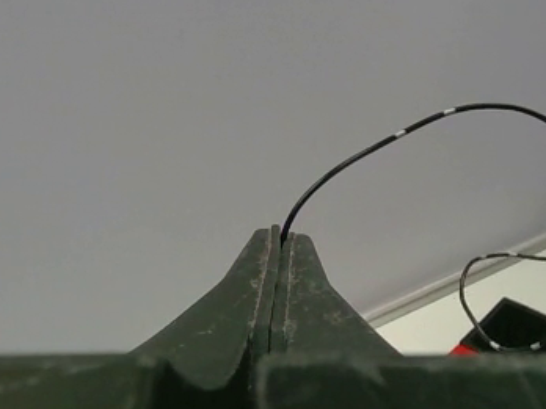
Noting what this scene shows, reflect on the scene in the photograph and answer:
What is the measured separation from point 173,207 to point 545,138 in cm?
62.9

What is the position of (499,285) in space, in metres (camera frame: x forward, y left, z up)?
(0.988, -0.370, -0.133)

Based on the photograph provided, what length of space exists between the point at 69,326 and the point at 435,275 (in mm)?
576

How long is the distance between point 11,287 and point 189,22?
0.359m

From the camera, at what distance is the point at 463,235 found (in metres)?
1.006

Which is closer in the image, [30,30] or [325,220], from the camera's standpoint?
[30,30]

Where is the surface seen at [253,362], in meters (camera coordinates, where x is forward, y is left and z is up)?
(0.076, 0.002, -0.019)

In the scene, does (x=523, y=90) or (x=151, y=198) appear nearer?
(x=151, y=198)

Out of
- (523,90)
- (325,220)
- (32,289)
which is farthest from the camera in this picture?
(523,90)

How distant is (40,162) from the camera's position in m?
0.658

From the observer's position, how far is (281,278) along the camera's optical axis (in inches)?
4.34

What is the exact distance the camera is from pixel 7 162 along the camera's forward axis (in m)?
0.642

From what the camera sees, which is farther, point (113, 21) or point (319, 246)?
point (319, 246)

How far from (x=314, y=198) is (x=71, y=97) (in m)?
0.347

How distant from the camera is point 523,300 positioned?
0.956m

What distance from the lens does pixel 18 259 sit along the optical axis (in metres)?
0.699

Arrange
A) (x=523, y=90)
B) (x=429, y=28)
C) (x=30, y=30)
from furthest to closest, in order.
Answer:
1. (x=523, y=90)
2. (x=429, y=28)
3. (x=30, y=30)

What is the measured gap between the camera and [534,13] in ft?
2.829

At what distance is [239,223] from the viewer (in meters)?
0.808

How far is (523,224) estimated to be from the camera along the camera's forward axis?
3.487 feet

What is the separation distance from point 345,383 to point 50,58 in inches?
25.01

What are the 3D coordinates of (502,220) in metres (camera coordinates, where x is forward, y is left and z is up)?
(1.033, -0.394, -0.027)

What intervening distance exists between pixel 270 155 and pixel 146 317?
0.265 m
